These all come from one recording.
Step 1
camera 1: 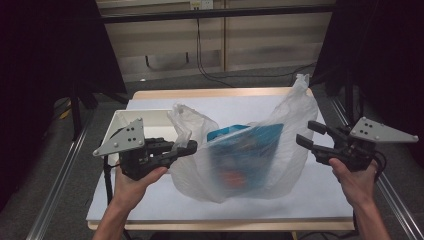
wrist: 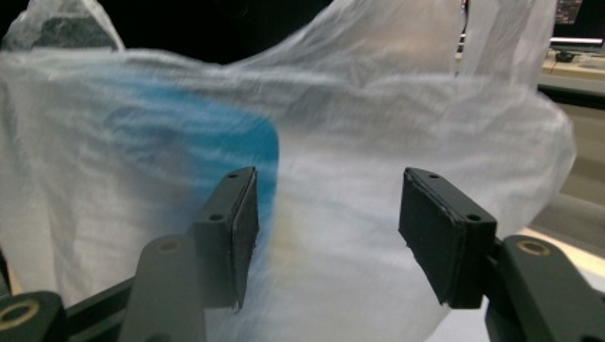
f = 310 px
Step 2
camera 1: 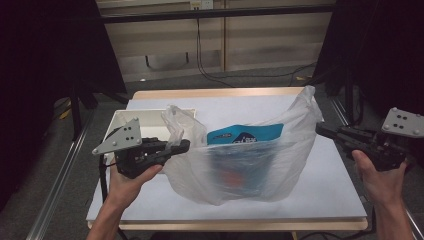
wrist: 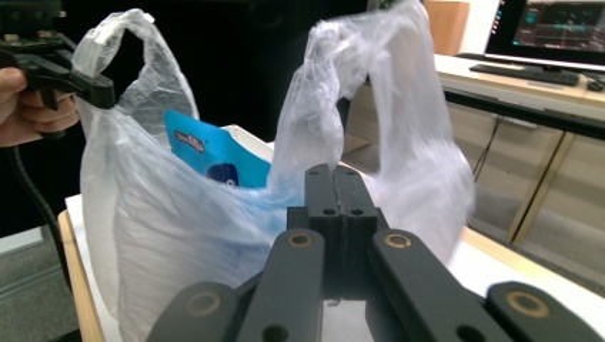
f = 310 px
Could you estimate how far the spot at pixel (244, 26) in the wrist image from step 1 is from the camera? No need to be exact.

approximately 149 centimeters

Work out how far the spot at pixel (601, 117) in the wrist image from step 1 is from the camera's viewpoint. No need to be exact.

approximately 112 centimeters

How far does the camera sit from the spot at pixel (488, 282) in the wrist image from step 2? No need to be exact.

approximately 44 centimeters

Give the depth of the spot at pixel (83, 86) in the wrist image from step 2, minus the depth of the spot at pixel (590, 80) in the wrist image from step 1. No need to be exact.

-72 centimeters

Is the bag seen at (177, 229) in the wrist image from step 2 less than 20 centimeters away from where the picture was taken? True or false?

true

